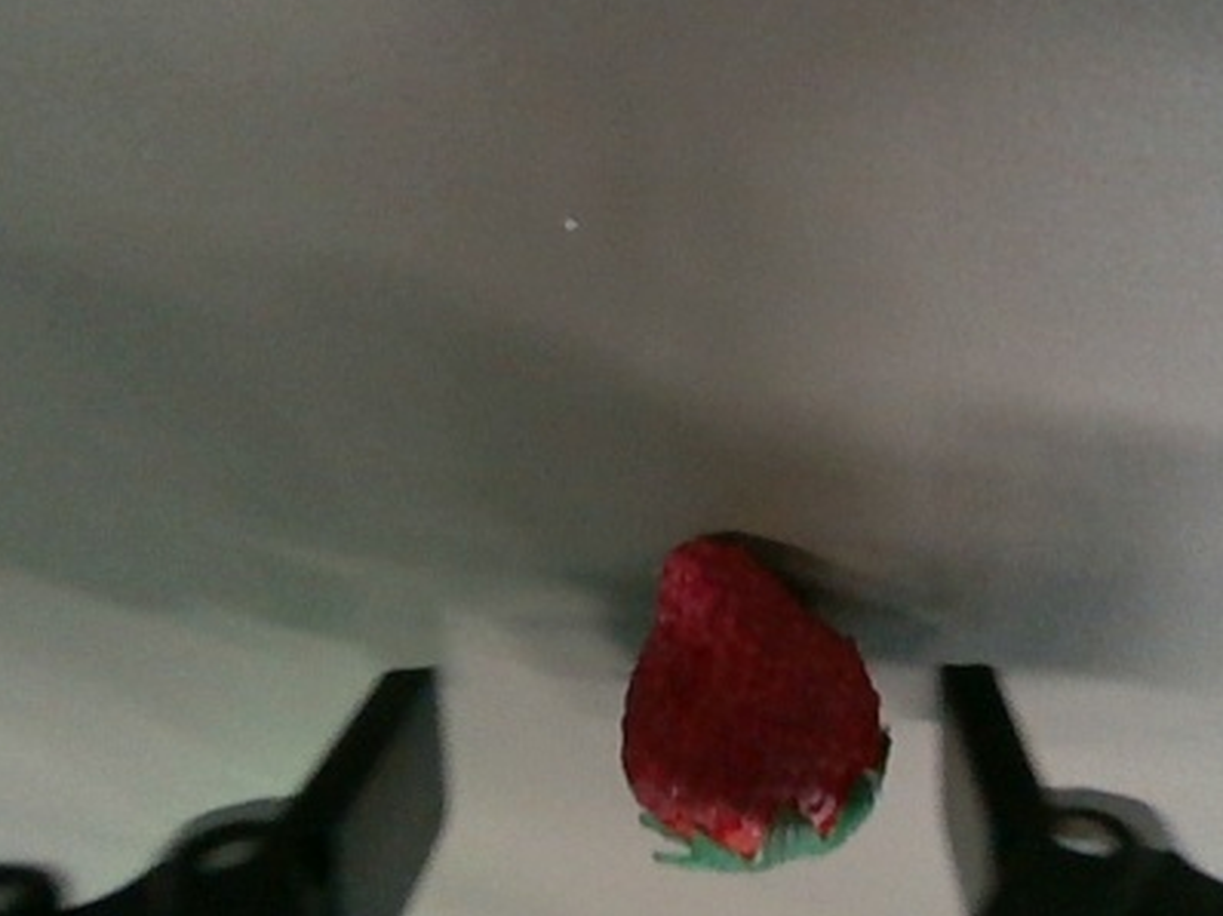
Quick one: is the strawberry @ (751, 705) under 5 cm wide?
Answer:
Yes.
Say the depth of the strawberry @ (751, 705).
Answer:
5.6 in.
